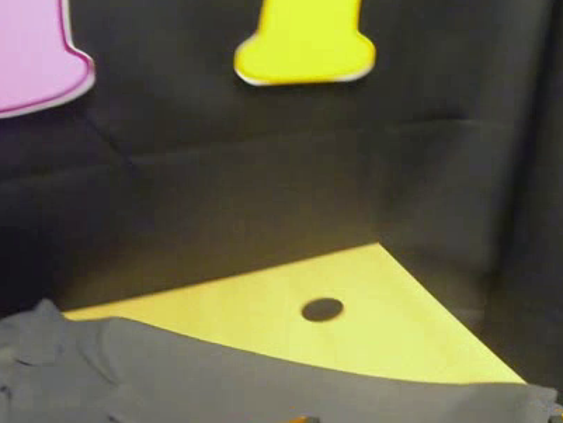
What depth does the camera see the spot at (190,302) at? Answer in inches.
21.9 in
Where along the depth axis is the spot at (120,196), counting from the camera? Answer in inches.
19.5 in
The spot at (395,350) or the spot at (480,214), which one's closer?
the spot at (395,350)
What is the distance between the camera and the spot at (280,89)? Answer in inches.
19.5 in
Distance between the spot at (480,214) and the spot at (61,189) please
Answer in inches.
23.2 in
Depth reading at the spot at (230,205)? Answer in inches.
21.5 in
Please report the distance between the lens and the spot at (61,189). Answer in inches.
18.5 in
